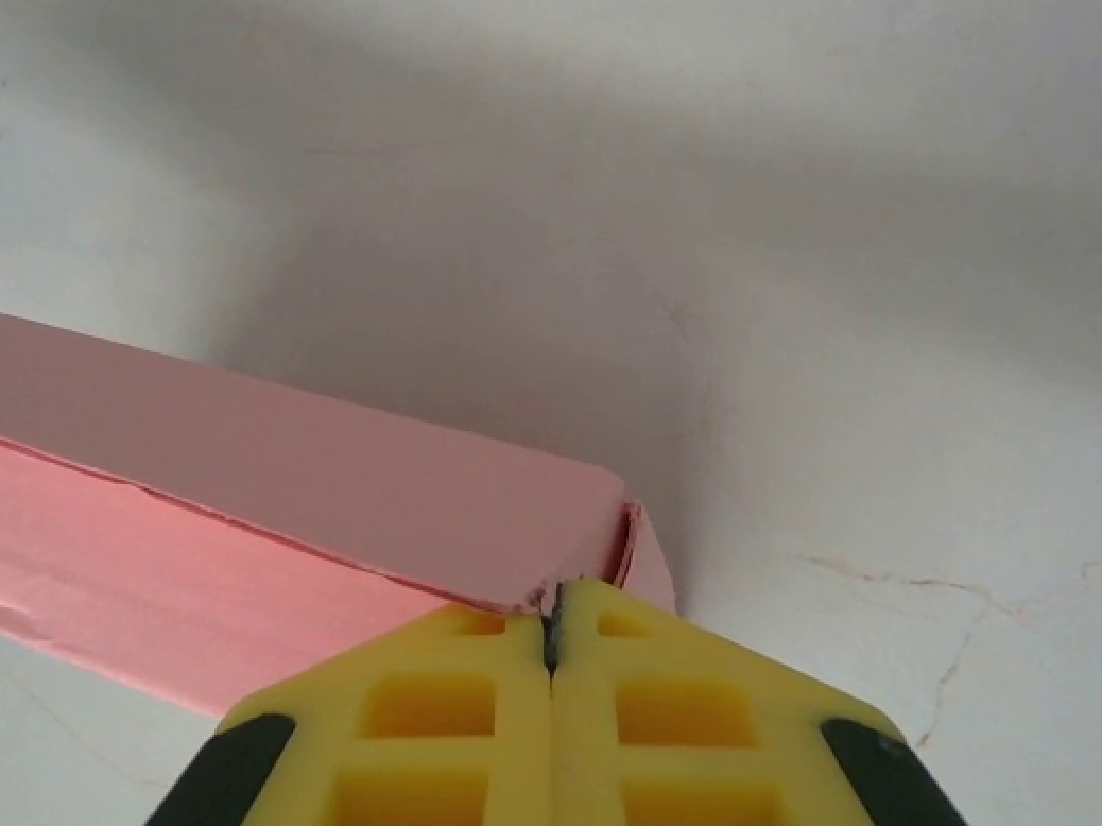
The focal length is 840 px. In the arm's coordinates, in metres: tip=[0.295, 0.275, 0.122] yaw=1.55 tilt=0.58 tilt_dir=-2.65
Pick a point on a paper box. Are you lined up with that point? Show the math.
Paper box: at (192, 529)
Going straight down, the gripper lands at: (626, 553)
Offset right in the image ≈ -0.048 m
Offset up in the image ≈ 0.007 m
Image right, in the arm's axes = (cos(yaw), sin(yaw)) = (cos(1.55), sin(1.55)) = (0.021, 1.000)
Image up, in the arm's axes = (-sin(yaw), cos(yaw)) = (-1.000, 0.021)
Move = offset right × image right + offset up × image up = -0.048 × (0.021, 1.000) + 0.007 × (-1.000, 0.021) = (-0.008, -0.048) m
Goal = tip + move = (0.295, 0.275) + (-0.008, -0.048) = (0.287, 0.227) m
Distance to move = √((-0.008)² + (-0.048)²) = 0.049 m
Lined up (within 0.02 m)? 0.049 ≥ 0.02, so no
